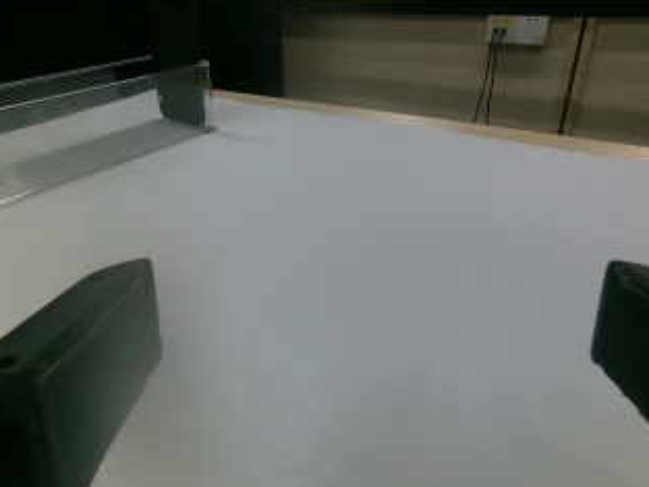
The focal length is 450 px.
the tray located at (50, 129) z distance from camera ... 0.373 metres
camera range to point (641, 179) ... 0.342 metres
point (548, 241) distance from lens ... 0.278 metres
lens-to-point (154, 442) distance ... 0.177 metres
